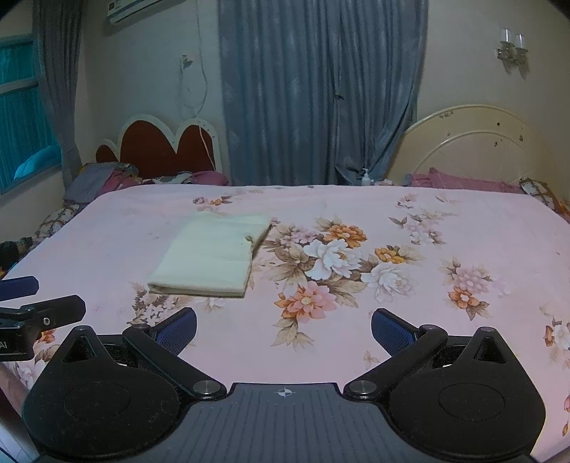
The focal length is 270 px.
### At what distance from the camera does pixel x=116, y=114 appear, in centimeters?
Roughly 183 cm from the viewpoint.

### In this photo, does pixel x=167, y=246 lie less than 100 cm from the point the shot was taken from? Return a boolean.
true

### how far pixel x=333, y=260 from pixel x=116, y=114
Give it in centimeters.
Best guess: 245 cm.

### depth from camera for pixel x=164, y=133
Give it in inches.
Estimated at 73 in.

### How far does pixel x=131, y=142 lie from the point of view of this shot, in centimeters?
192 cm.

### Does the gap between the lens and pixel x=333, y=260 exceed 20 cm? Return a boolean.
true

